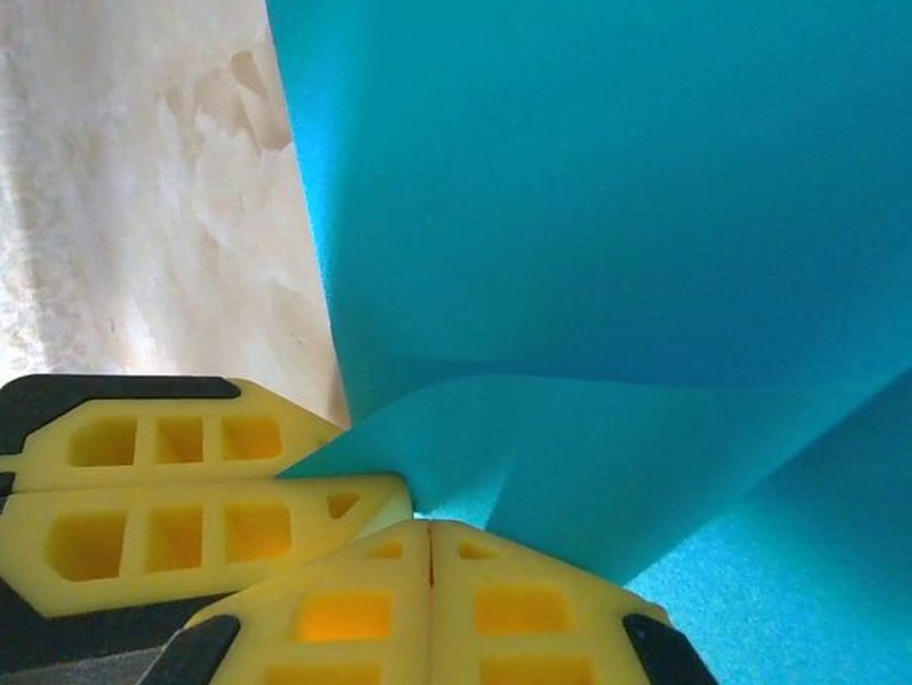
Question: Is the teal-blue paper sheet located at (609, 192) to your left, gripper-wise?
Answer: no

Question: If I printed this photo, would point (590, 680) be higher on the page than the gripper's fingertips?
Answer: No.

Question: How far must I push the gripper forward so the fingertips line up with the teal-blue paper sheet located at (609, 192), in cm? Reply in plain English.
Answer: The forward distance from the fingertips along the gripper's axis to the teal-blue paper sheet located at (609, 192) is 0.5cm.

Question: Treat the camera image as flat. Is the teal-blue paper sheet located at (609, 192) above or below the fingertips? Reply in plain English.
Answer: In the camera image, the teal-blue paper sheet located at (609, 192) is above the fingertips.

